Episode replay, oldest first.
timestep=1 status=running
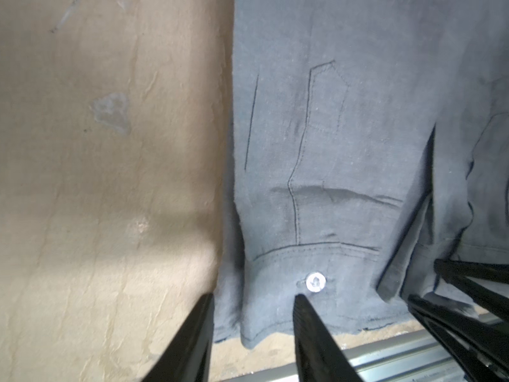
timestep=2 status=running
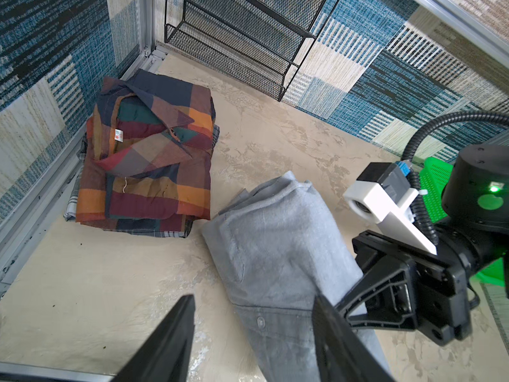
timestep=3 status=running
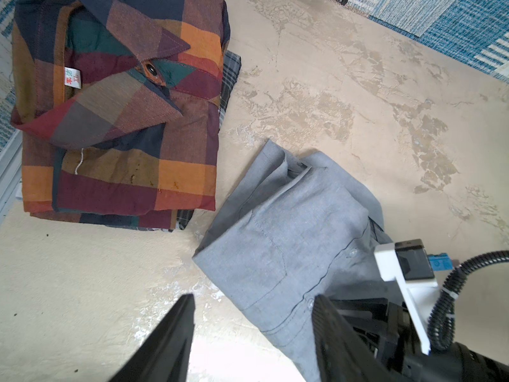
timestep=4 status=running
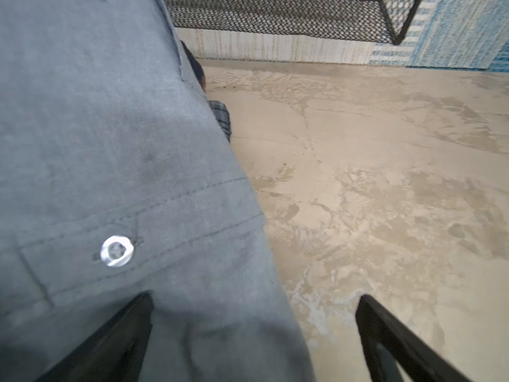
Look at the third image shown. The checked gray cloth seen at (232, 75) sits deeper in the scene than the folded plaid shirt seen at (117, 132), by 0.109 m.
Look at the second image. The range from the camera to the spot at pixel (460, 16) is 0.468 m.
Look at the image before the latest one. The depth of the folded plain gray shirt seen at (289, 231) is 0.286 m.
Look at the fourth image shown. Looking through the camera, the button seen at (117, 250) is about 0.086 m away.
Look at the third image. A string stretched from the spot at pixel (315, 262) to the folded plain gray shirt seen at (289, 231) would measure 0.054 m.
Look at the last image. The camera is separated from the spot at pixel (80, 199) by 0.085 m.
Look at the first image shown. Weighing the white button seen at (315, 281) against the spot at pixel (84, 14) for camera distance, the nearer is the spot at pixel (84, 14).
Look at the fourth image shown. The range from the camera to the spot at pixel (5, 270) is 0.073 m.
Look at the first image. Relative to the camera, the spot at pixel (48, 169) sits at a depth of 0.097 m.
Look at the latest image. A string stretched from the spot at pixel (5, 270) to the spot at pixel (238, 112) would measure 0.252 m.
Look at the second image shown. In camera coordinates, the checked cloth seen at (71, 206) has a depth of 0.329 m.
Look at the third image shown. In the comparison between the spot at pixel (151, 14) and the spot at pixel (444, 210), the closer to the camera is the spot at pixel (151, 14).
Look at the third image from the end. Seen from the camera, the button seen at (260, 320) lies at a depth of 0.255 m.
